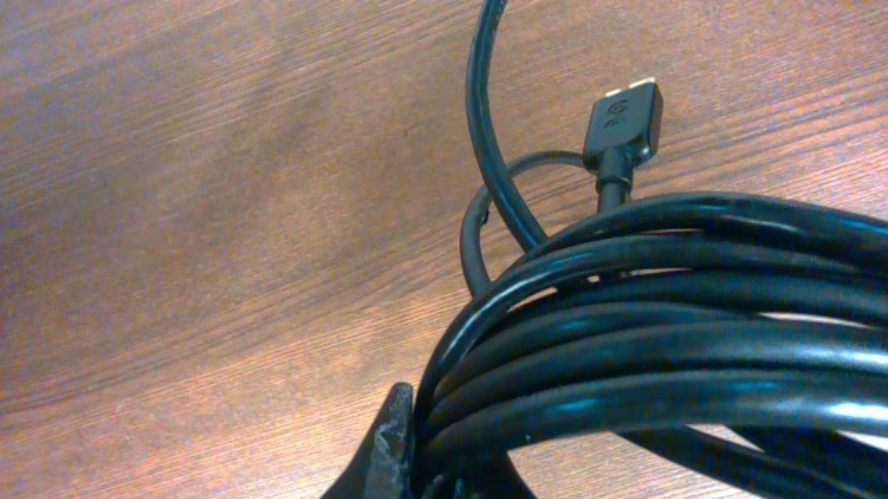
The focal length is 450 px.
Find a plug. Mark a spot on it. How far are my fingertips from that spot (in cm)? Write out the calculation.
Where the fingertips would meet: pixel (440, 410), depth: about 9.5 cm
Plug: pixel (627, 111), depth: about 9.7 cm
Ahead = object depth - fingertip depth = 9.7 - 9.5 = 0.2 cm
Right of the fingertips: about 4.1 cm
Down from the fingertips: about -6.4 cm
Straight-line distance = sqrt(ahead^2 + right^2 + down^2) = sqrt(0.2^2 + 4.1^2 + (-6.4)^2) = 7.6 cm
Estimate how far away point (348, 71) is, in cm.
33.7
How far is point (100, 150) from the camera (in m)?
0.360
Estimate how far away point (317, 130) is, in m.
0.332
